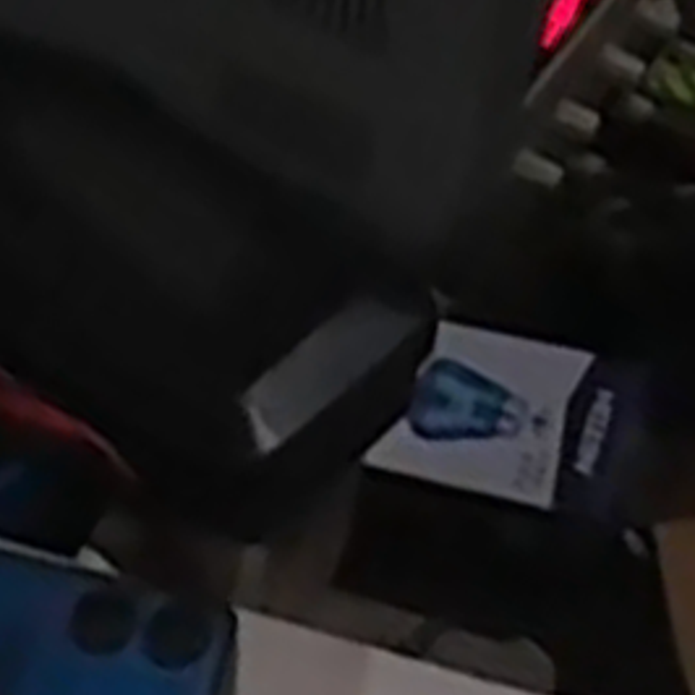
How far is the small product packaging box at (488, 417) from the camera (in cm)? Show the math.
Edge pixels: (365, 453), (617, 512)
Real size ≈ 12.1 cm
Apparent size = √((617 − 365)² + (512 − 453)²) = 259 px
Focal length ≈ 1910 px
Distance from the camera = focal length × real size / apparent size = 1910 × 12.1 / 259 = 89.2 cm
